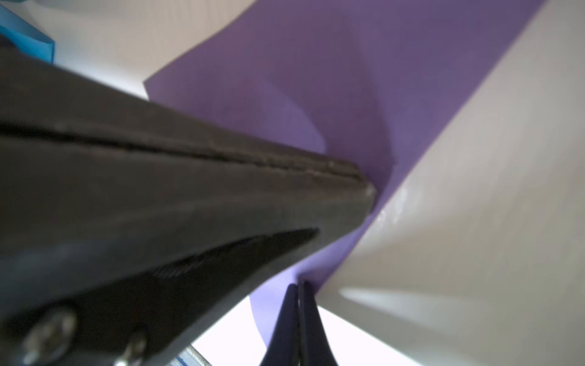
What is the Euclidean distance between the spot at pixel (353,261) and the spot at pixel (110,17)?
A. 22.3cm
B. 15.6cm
B.
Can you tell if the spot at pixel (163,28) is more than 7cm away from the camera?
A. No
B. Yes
B.
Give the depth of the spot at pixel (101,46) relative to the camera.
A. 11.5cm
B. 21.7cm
A.
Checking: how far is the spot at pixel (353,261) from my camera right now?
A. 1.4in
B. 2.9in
B.
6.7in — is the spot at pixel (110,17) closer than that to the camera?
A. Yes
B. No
A.
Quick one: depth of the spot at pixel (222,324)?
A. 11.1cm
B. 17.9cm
B.
